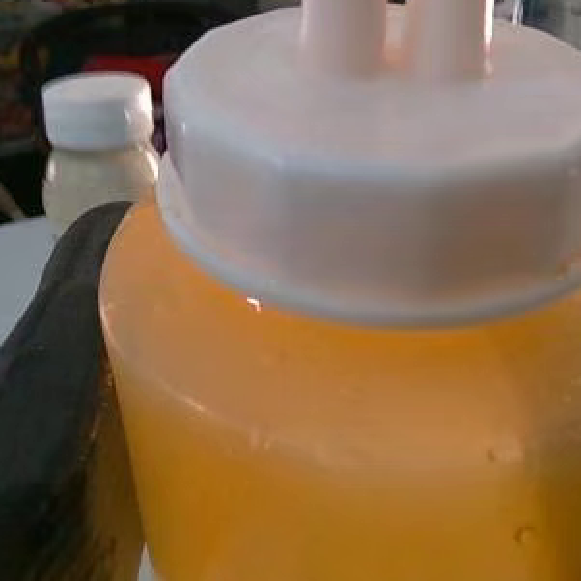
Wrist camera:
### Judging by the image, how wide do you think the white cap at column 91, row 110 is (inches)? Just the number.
1.6

